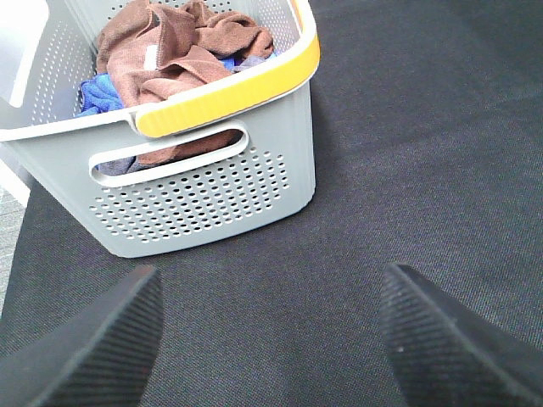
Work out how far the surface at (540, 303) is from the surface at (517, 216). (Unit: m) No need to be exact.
0.09m
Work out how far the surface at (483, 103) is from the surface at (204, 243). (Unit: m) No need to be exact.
0.36m
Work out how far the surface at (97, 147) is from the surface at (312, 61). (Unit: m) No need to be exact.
0.16m
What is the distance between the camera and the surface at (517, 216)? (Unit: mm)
397mm
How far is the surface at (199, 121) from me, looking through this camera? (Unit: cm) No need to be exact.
29cm
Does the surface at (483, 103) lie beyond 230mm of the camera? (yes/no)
yes
